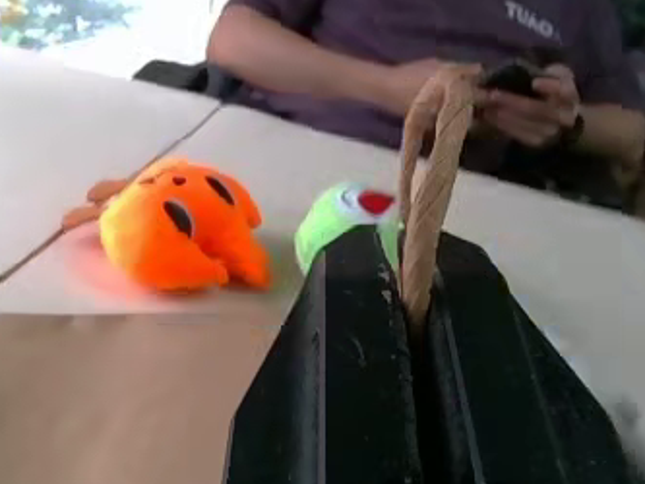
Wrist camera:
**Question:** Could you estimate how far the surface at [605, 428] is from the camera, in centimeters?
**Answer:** 6.6

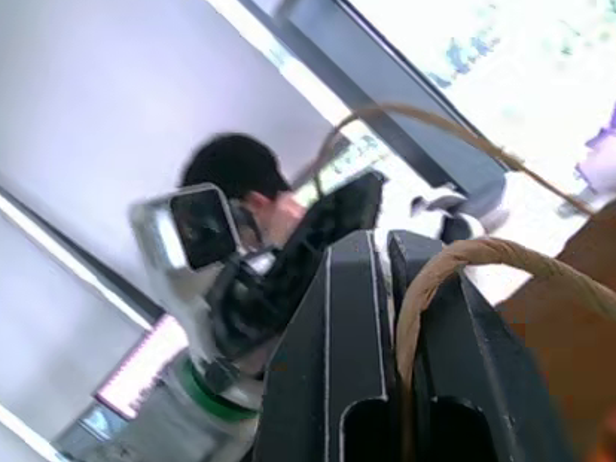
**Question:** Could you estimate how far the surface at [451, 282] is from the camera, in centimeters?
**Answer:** 7.5

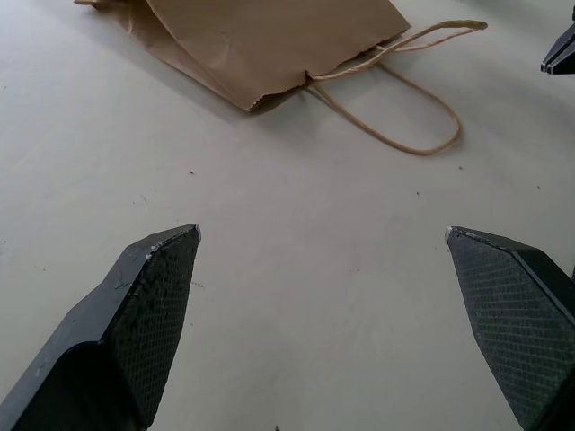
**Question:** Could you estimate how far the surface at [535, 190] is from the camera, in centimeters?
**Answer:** 23.4

